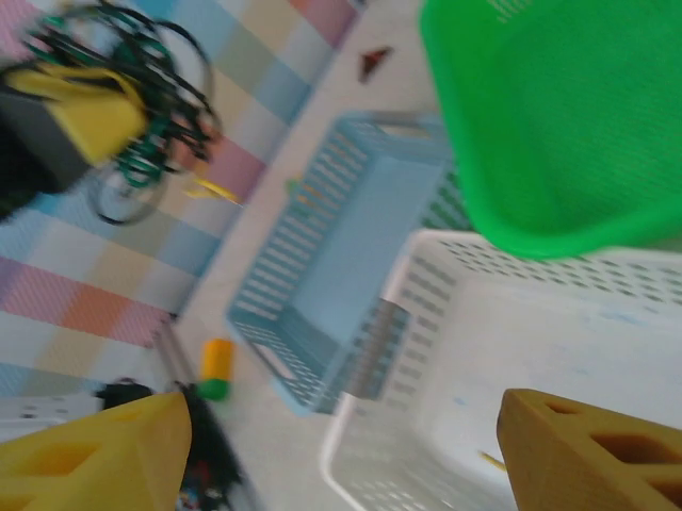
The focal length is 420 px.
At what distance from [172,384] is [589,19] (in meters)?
0.693

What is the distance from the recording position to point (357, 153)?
0.536m

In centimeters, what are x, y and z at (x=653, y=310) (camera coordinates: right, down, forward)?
(21.3, 3.6, 27.8)

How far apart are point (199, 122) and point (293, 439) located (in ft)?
1.194

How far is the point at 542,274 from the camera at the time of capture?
0.310 meters

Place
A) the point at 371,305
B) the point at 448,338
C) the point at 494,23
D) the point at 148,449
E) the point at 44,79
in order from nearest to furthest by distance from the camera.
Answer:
the point at 148,449, the point at 44,79, the point at 371,305, the point at 448,338, the point at 494,23

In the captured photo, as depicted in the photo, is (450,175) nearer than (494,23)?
Yes

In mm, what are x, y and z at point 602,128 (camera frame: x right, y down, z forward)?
(228, -110, 354)

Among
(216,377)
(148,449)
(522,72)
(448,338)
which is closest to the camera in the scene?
(148,449)

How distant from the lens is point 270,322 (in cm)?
53.5

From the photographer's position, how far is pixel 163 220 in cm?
75.4

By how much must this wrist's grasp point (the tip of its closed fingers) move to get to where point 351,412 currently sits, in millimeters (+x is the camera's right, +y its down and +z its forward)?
(10, 86, 232)

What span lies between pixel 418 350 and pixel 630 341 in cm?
15.4

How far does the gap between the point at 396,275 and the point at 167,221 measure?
55.2cm

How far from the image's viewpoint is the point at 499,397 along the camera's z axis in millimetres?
327

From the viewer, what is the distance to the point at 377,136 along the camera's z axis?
49.2cm

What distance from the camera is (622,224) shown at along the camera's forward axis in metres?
0.227

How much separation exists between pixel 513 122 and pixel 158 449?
428 mm

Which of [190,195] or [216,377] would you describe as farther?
[190,195]

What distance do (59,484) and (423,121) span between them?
38.9cm

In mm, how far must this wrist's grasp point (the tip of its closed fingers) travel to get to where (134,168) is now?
193

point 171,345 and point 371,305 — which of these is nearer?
point 371,305

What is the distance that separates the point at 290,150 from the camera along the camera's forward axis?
73.3 centimetres

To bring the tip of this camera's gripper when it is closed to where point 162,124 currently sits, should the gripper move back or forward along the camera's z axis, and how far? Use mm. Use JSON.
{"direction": "forward", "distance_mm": 116}

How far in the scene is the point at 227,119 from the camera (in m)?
0.754

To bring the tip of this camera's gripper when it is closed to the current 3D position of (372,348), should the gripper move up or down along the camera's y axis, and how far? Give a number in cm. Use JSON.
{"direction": "down", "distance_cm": 3.8}

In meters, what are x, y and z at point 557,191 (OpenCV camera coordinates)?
(0.191, -0.057, 0.359)
